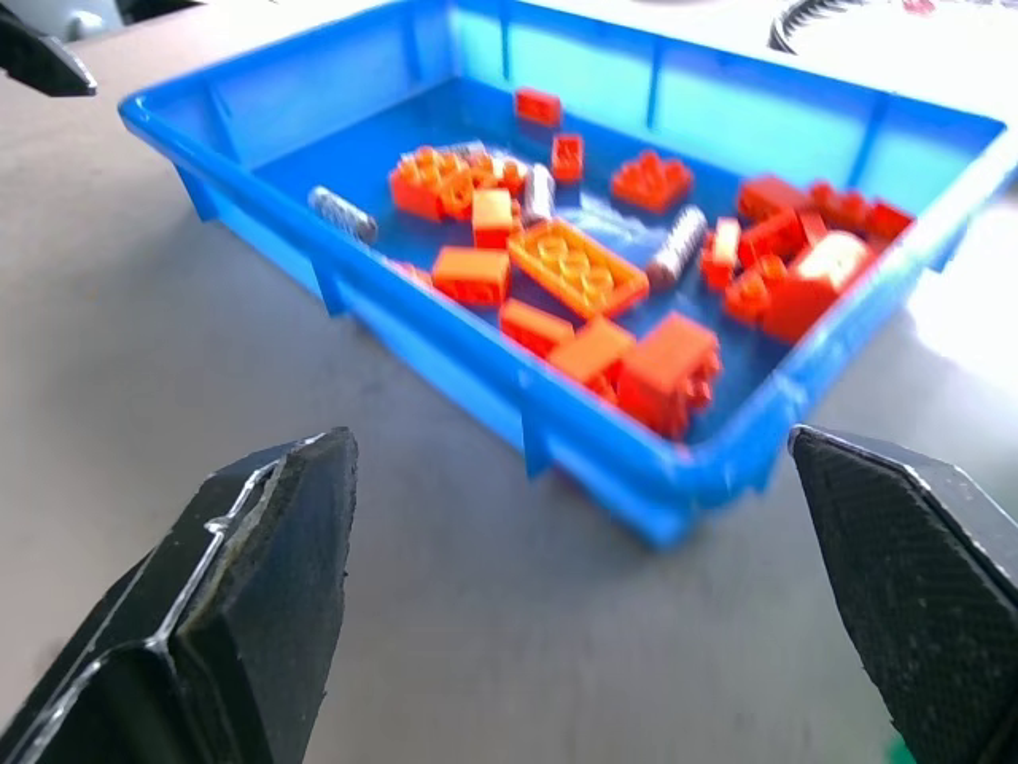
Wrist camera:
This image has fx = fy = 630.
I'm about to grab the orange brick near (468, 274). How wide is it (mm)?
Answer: About 33 mm
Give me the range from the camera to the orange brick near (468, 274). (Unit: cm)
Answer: About 26.5 cm
